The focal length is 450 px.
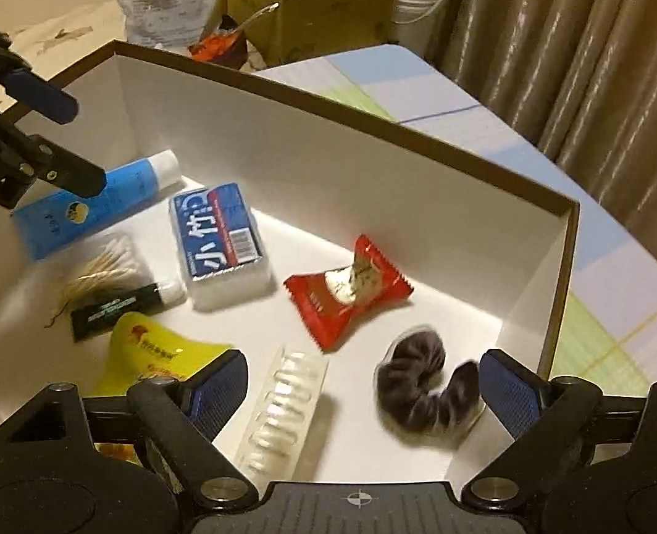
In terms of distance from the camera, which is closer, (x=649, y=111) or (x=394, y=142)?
(x=394, y=142)

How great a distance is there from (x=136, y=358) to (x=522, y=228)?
0.236m

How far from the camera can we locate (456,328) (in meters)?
0.286

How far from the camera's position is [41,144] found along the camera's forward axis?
0.181m

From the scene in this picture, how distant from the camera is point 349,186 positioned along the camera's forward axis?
0.894 ft

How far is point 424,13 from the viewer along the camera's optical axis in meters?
1.201

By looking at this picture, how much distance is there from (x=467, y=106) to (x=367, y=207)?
0.854 ft

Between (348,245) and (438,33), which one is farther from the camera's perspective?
(438,33)

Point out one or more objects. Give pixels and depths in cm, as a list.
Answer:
- red candy wrapper (345, 297): 27.5 cm
- box (347, 164): 26.0 cm

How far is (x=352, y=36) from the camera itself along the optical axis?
1117mm

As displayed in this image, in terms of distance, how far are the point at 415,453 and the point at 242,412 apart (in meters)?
0.100

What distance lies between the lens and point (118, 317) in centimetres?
27.8

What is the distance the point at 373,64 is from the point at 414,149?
321 millimetres

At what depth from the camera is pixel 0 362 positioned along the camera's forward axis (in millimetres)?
254

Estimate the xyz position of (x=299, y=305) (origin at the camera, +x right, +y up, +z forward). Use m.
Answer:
(-0.018, -0.024, 0.281)

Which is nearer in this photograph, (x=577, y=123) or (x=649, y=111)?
(x=649, y=111)

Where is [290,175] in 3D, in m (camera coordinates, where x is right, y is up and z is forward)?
(-0.025, 0.060, 0.291)

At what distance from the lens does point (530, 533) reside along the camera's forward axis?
4.8cm
